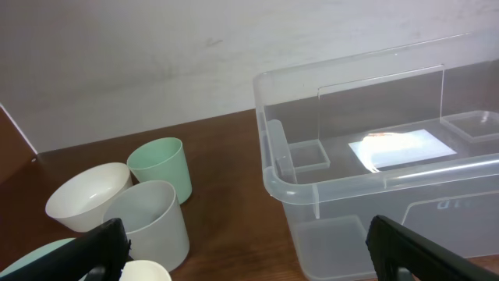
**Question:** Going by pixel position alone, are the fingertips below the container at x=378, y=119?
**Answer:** Yes.

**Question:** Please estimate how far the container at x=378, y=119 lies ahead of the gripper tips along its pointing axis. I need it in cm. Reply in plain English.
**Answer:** To be level with the container at x=378, y=119, the gripper must still advance 32.2 centimeters.

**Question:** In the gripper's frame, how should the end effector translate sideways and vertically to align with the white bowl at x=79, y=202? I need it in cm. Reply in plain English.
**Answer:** To center the white bowl at x=79, y=202 on the tool axis, the gripper moves 27.1 centimeters left and 19.0 centimeters down.

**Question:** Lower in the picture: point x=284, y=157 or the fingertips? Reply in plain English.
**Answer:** In the picture, the fingertips appear lower than point x=284, y=157.

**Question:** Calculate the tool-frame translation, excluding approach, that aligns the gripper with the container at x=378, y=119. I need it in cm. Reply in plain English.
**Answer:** The sideways and vertical offset from the gripper's axis to the container at x=378, y=119 is 21.3 centimeters right and 8.1 centimeters down.

